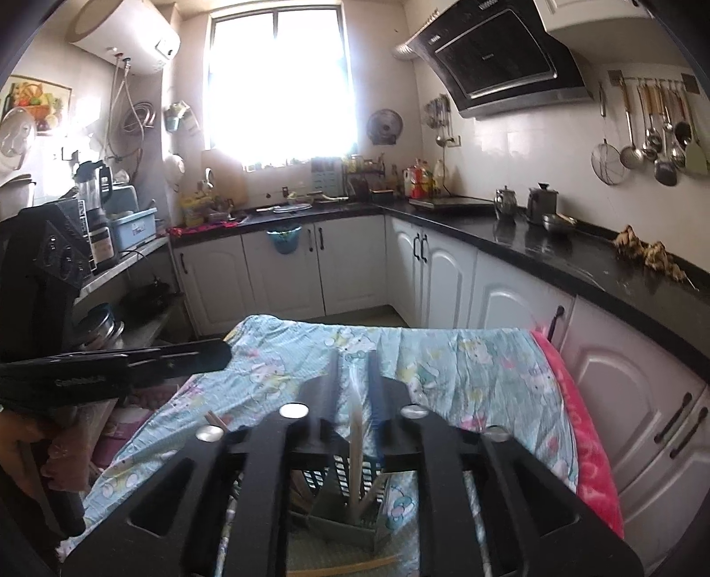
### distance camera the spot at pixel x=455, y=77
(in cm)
That's 108.0 cm.

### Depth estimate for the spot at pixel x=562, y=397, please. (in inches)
Depth: 14.0 in.

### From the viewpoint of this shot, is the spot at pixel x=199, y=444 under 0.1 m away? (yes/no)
Yes

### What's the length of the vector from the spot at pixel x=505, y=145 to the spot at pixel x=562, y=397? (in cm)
roughly 129.7 cm

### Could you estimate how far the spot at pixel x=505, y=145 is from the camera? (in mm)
I'd estimate 1119 mm.

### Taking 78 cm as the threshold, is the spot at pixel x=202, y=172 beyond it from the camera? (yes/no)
Yes

